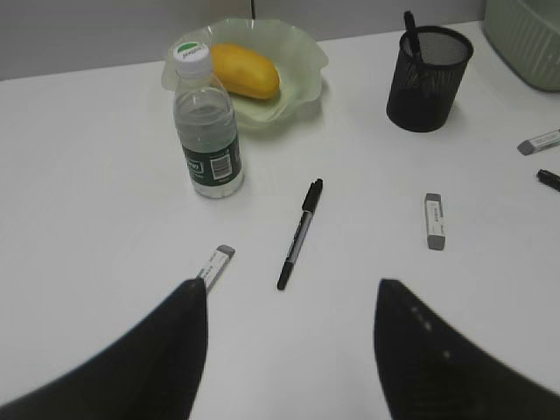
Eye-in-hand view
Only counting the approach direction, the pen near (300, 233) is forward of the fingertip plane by 29.6 cm.
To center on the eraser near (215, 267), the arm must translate left.
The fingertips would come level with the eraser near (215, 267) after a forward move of 26.1 cm.
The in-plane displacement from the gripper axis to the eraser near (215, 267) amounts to 6.6 cm left and 14.2 cm down.
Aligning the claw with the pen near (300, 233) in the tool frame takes 1.7 cm right and 12.3 cm down.
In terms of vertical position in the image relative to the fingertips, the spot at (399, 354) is further down.
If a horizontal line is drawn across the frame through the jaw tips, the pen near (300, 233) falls above it.
